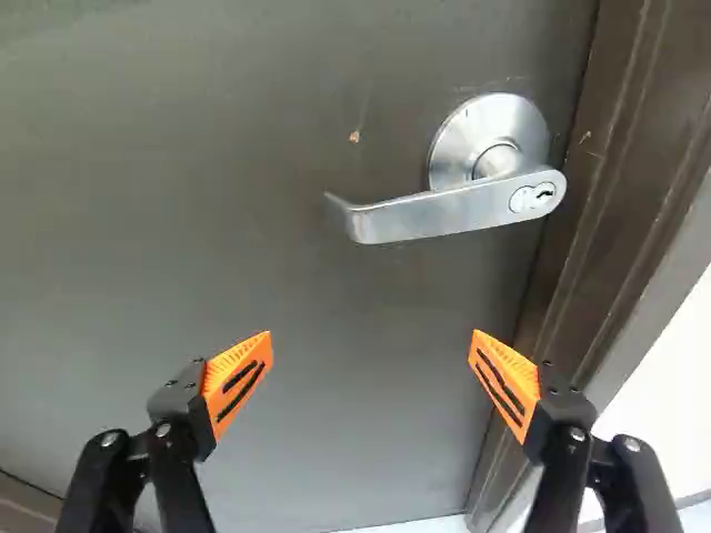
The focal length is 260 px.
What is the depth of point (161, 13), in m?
0.14
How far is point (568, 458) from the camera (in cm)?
9.4
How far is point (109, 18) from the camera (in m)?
0.14
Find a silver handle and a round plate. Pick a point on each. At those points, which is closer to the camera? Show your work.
Silver handle: pixel (490, 180), depth ≈ 14.1 cm
Round plate: pixel (492, 119), depth ≈ 17.1 cm
Depths: 14.1 < 17.1
Closer to the camera: silver handle
